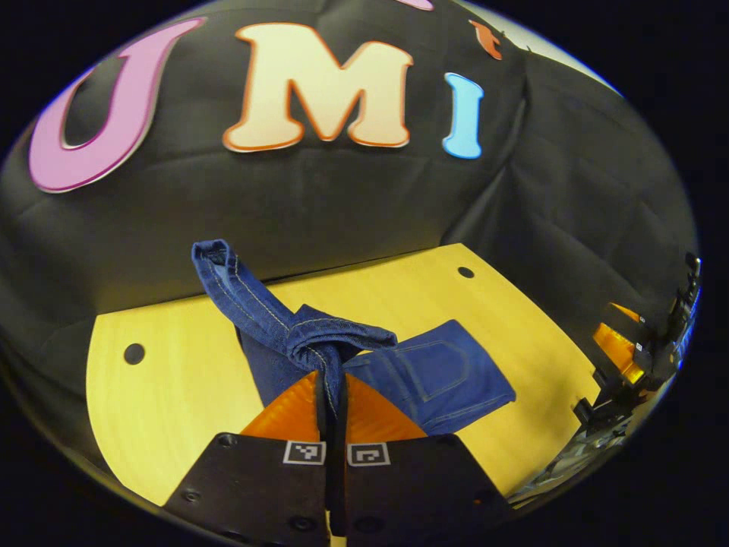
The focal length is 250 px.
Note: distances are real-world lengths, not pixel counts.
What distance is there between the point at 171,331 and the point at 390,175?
0.55 m

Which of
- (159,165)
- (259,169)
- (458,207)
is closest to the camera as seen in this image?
(159,165)

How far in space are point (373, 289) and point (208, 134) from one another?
1.524 ft

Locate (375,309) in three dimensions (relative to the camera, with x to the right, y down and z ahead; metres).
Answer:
(0.023, 0.084, 0.493)

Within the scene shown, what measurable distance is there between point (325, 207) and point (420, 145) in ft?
0.82

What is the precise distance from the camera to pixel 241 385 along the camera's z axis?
0.30 metres

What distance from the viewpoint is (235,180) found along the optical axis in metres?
0.29

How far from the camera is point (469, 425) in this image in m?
0.29

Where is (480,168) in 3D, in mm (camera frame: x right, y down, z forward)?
(343, -342, 585)

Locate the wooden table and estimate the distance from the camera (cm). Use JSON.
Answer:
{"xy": [171, 395], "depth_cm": 24.3}

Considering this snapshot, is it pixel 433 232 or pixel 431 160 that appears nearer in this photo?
pixel 431 160

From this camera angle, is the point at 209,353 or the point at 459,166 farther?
the point at 459,166

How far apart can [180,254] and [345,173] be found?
0.33 metres

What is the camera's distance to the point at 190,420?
22.4cm

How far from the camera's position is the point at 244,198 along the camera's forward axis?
0.33 meters

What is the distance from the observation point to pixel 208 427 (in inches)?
8.90

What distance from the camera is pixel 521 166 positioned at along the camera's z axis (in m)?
0.60

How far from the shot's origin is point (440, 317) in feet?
1.66
